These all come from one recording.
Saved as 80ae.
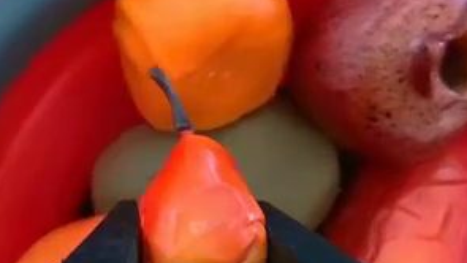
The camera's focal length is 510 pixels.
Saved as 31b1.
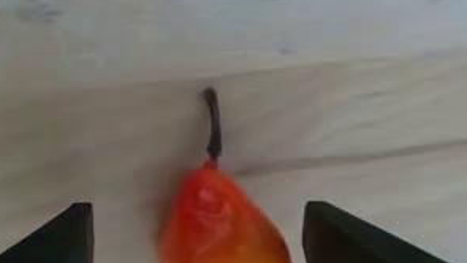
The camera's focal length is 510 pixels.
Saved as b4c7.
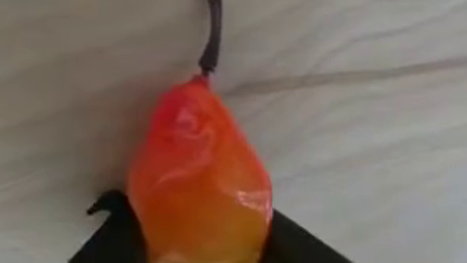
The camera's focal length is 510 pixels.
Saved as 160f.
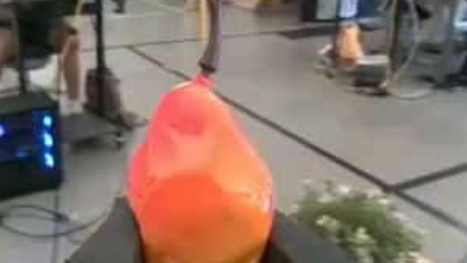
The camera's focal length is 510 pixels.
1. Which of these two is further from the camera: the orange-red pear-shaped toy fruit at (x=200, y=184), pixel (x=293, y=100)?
Pixel (x=293, y=100)
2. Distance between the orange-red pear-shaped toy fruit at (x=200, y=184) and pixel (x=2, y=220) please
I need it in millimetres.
Around 2646 mm
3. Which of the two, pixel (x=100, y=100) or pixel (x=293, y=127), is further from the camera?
Pixel (x=293, y=127)
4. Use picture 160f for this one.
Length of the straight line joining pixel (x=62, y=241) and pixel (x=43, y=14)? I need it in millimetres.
Around 1253 mm
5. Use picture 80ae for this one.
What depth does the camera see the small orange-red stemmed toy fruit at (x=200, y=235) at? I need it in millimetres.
Around 91 mm
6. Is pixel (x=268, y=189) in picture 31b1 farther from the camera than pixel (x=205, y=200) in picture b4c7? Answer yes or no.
Yes
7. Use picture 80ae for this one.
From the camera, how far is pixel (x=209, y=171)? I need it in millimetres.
Around 99 mm
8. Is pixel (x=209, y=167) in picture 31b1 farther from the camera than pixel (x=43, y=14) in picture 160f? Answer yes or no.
No
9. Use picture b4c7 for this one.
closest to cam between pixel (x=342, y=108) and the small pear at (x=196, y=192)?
The small pear at (x=196, y=192)
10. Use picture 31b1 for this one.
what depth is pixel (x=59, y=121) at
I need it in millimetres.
Around 110 mm
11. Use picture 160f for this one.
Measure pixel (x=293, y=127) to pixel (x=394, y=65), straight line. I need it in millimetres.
Around 1781 mm
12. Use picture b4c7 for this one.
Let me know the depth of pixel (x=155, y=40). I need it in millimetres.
Around 95 mm
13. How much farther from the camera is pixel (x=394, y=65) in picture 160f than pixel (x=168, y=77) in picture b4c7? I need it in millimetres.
5098 mm
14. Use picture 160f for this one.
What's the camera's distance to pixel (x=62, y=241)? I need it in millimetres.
Around 2338 mm
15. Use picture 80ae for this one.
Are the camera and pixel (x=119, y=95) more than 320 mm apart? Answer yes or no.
No
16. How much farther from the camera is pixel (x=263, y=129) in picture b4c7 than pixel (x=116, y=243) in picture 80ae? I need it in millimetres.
32 mm
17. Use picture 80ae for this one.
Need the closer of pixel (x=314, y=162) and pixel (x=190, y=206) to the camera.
Pixel (x=190, y=206)
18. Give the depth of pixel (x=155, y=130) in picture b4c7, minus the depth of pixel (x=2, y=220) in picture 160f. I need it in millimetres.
-2331 mm
